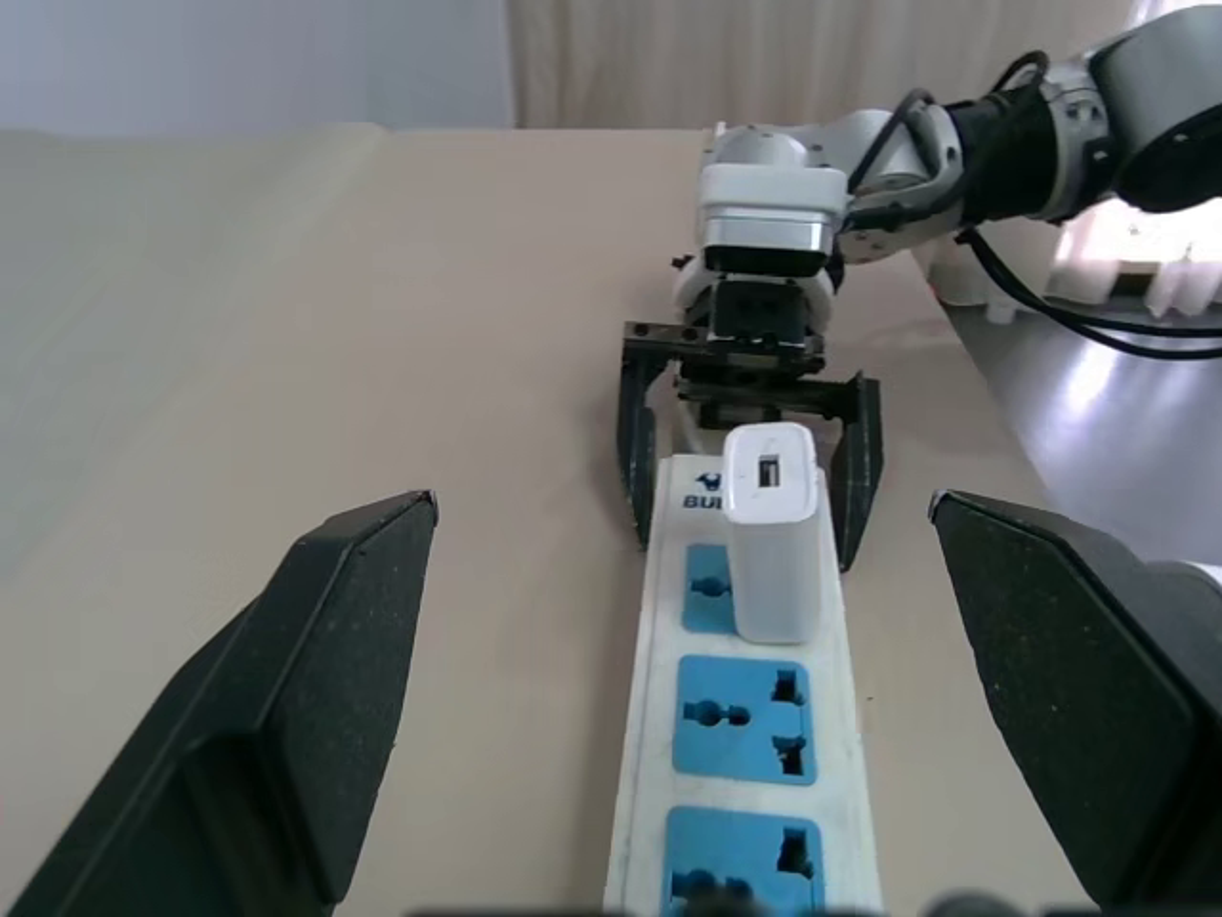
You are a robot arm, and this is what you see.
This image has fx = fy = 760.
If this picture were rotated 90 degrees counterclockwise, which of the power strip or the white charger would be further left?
The white charger.
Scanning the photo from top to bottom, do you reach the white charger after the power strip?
No.
